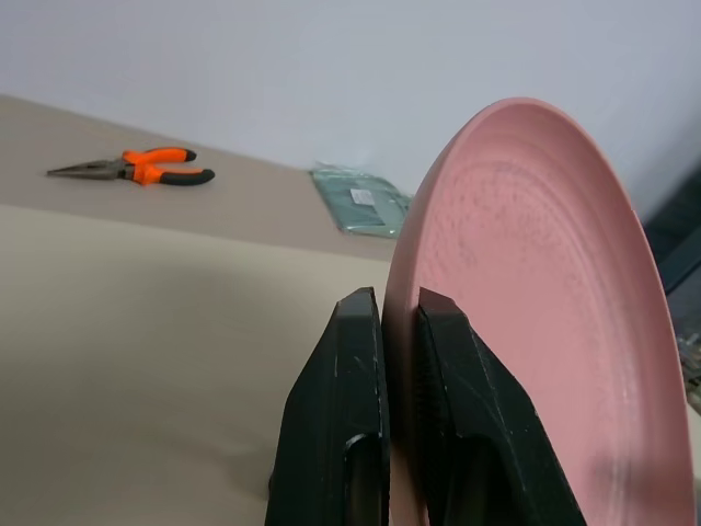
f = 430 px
the spot at pixel [160, 192] distance from lens (cm): 42.6
which nearer the spot at pixel [438, 179] or the spot at pixel [337, 320]: spot at pixel [337, 320]
depth to the spot at pixel [405, 431] (cm): 7.5
